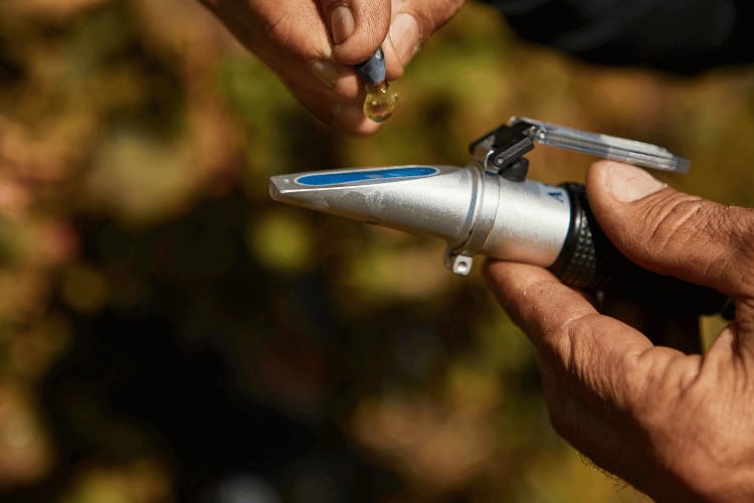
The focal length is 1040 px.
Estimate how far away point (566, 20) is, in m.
0.459
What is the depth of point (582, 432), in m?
0.332
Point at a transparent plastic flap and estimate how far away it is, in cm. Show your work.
Position in the image: (605, 145)
Edges: (509, 123), (688, 165)
Size in the image = √((688 − 509)² + (165 − 123)²) = 184 px
Actual size ≈ 6.1 cm
Depth = focal length × actual size / size in the image = 1040 × 6.1 / 184 = 34.5 cm
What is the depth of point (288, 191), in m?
0.302
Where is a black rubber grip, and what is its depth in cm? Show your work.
Position in the image: (618, 270)
Edges: (566, 237), (717, 312)
Size in the image = √((717 − 566)² + (312 − 237)²) = 169 px
Actual size ≈ 5.5 cm
Depth = focal length × actual size / size in the image = 1040 × 5.5 / 169 = 33.8 cm
